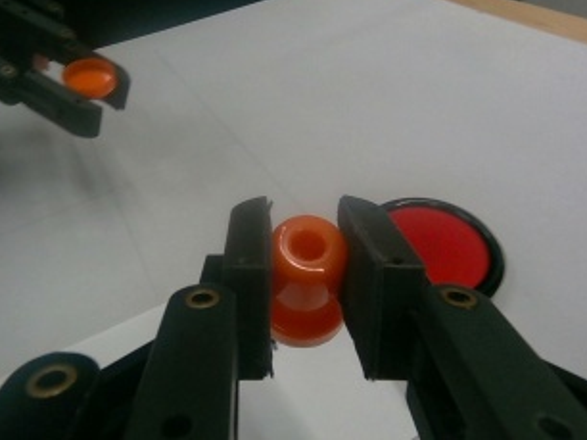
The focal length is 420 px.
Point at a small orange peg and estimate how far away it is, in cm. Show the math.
Location: (89, 73)
Endpoints: (70, 66), (113, 87)
Size in the image = √((113 - 70)² + (87 - 66)²) = 48 px
Real size ≈ 2.6 cm
Distance from the camera = focal length × real size / size in the image = 420 × 2.6 / 48 = 22.8 cm
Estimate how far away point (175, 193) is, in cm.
26.4
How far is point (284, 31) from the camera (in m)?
0.42
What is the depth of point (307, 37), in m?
0.41
